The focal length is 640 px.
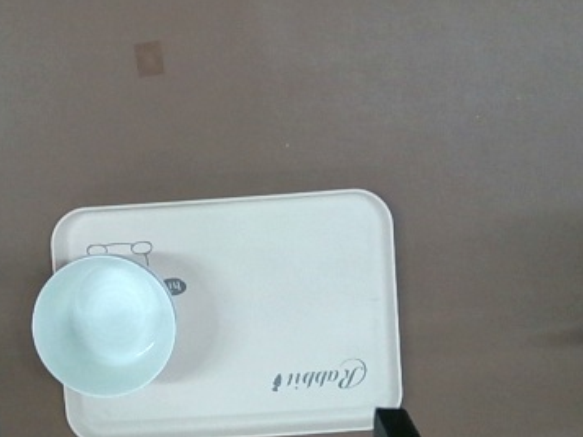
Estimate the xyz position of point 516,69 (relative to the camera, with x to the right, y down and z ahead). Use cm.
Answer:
(19.9, -13.4, 57.7)

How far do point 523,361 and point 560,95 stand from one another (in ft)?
0.798

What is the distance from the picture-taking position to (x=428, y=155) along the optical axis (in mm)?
580

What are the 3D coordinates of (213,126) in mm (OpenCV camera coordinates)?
(-71, -83, 562)

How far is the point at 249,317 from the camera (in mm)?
581

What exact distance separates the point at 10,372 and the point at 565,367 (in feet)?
1.676

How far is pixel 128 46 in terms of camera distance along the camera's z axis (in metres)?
0.548

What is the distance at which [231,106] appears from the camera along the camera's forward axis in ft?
1.841

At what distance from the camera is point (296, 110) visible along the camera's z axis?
566 millimetres

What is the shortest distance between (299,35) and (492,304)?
300 mm

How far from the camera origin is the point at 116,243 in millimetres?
565

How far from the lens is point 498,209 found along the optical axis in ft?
1.936

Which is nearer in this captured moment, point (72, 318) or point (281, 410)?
point (72, 318)

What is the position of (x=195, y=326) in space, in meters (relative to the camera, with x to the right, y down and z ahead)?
(-0.089, 0.099, 0.578)

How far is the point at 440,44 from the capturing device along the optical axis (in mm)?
570

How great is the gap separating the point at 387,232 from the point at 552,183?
0.155 meters

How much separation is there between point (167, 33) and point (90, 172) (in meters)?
0.143

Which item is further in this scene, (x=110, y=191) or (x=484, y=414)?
(x=484, y=414)

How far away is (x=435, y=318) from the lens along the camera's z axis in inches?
23.48

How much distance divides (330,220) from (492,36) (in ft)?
0.715

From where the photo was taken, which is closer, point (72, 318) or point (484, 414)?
point (72, 318)
